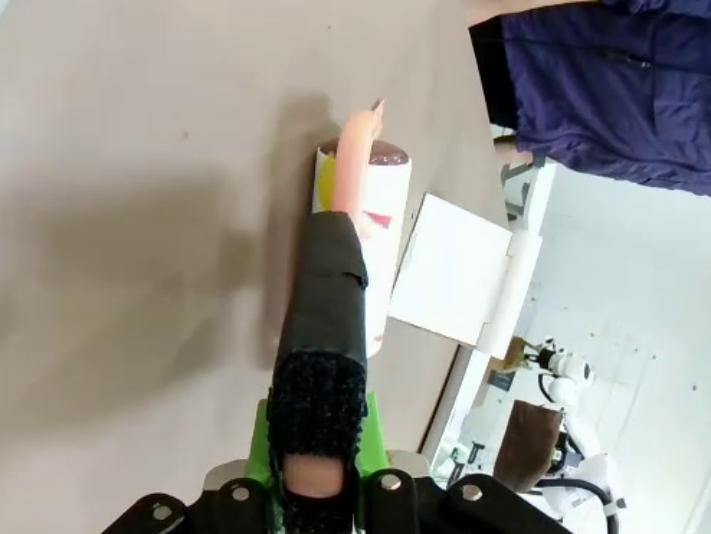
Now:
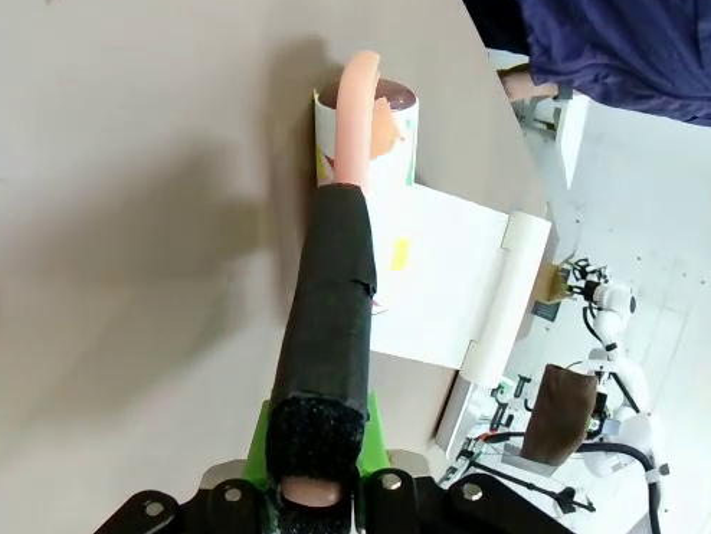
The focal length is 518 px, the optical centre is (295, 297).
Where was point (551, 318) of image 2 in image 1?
[506, 388]
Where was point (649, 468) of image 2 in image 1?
[607, 502]
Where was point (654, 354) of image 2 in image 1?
[605, 425]
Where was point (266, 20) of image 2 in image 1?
[396, 69]
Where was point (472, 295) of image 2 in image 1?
[487, 285]
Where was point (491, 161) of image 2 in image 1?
[484, 208]
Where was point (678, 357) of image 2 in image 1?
[629, 428]
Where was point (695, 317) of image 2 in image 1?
[646, 389]
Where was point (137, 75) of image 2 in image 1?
[347, 83]
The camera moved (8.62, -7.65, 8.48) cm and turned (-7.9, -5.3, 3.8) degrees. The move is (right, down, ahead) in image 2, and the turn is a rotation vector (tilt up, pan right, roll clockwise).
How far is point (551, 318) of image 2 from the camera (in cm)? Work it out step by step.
In image 1: (506, 388)
Lens distortion: too large to triangulate
Depth ≈ 307.9 cm
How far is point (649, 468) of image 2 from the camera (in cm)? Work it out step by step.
In image 1: (607, 502)
Lens distortion: too large to triangulate
Depth ≈ 86.4 cm
